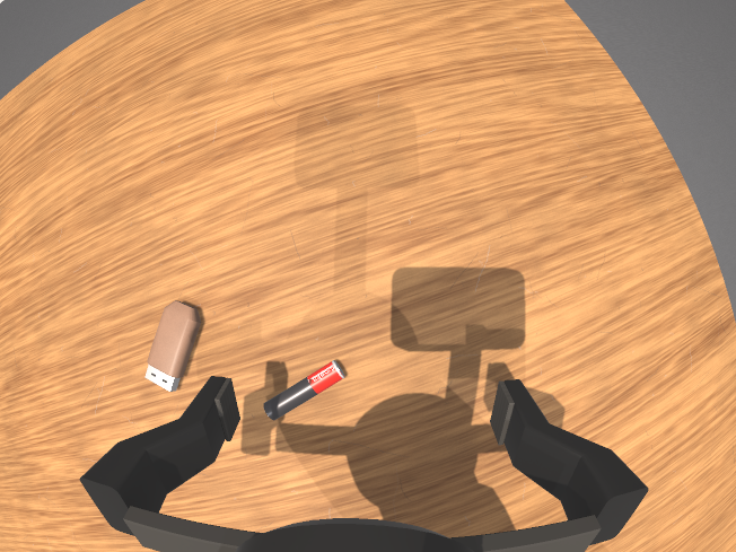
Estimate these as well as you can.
The camera is separated from the battery at (304, 391) by 17.7 centimeters.
For the surface at (665, 28) versus the surface at (506, 148), the deeper object is the surface at (665, 28).
The range from the camera to the plug at (173, 344) is 18.2 centimeters.
In camera coordinates, the surface at (645, 447) has a depth of 17.1 centimeters.
Seen from the camera, the surface at (476, 202) lies at a depth of 20.4 centimeters.
The distance from the camera to the surface at (612, 344) comes out to 18.5 centimeters.
